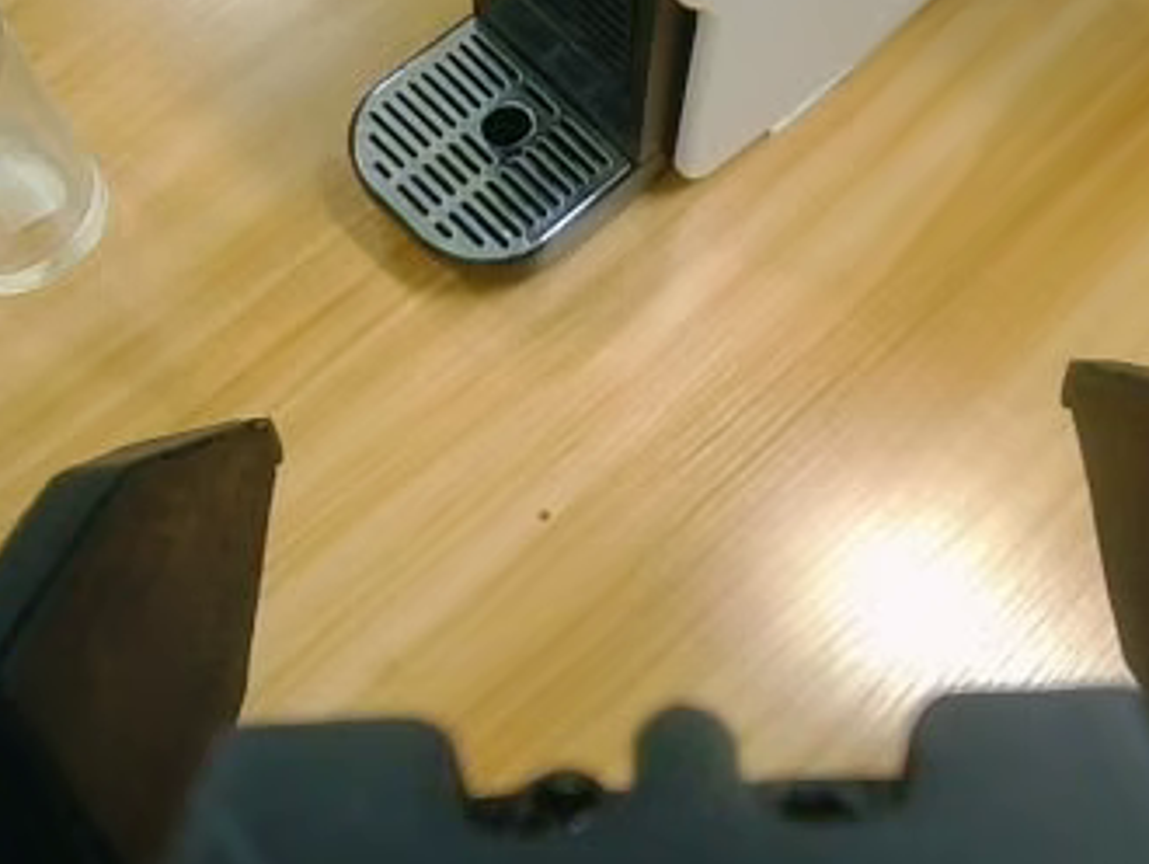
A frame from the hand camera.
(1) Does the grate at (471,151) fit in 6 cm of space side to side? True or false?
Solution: false
